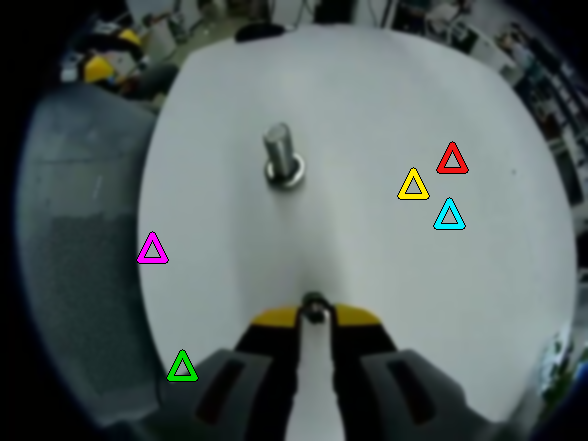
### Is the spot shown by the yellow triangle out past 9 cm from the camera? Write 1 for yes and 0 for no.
1

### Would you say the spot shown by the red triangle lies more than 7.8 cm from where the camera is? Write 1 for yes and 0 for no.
1

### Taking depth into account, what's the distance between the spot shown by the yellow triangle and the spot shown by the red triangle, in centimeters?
About 8.7 cm apart.

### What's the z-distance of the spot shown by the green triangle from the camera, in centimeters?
The depth is 13.1 cm.

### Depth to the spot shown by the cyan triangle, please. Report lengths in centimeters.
Close to 17.0 cm.

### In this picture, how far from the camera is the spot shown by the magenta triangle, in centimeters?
I'd estimate 16.4 cm.

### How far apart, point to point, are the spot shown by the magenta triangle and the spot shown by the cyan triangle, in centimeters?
roughly 32.8 cm

